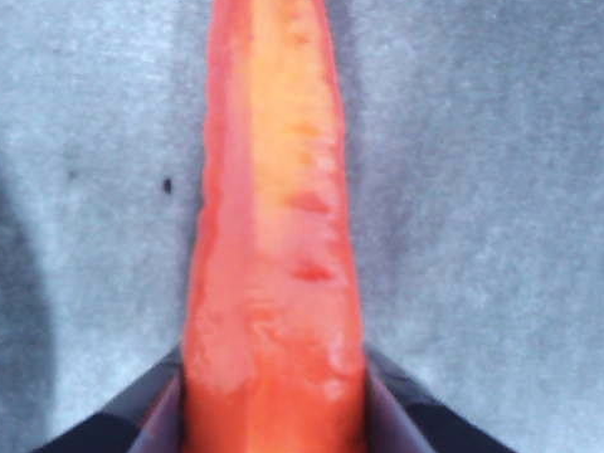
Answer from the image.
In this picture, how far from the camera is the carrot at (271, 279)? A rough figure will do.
about 11 cm
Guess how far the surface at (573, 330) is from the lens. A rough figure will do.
about 14 cm
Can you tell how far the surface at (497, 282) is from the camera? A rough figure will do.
about 14 cm
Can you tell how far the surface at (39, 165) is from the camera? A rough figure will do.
about 14 cm
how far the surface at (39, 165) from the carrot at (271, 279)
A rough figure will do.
about 7 cm
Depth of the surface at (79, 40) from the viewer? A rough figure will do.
about 14 cm
